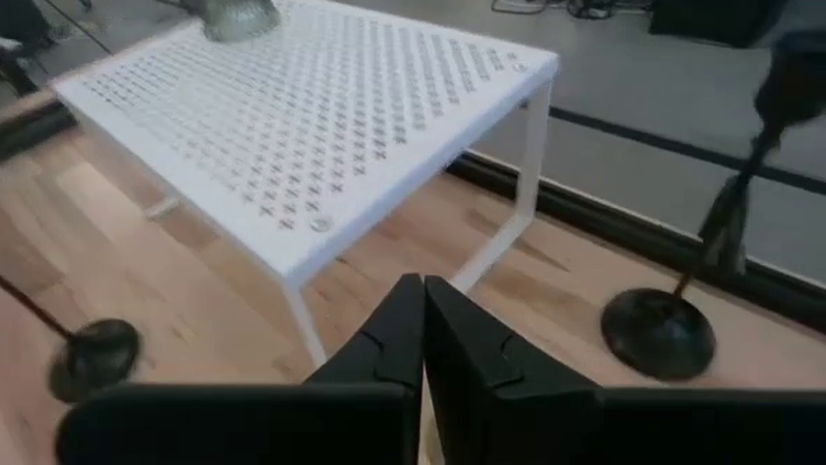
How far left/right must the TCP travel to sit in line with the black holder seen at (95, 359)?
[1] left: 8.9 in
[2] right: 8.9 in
1
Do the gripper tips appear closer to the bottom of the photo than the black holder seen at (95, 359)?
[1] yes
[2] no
2
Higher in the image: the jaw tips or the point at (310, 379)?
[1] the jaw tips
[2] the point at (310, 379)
1
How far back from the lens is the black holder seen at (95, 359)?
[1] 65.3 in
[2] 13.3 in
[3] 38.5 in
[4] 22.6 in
2
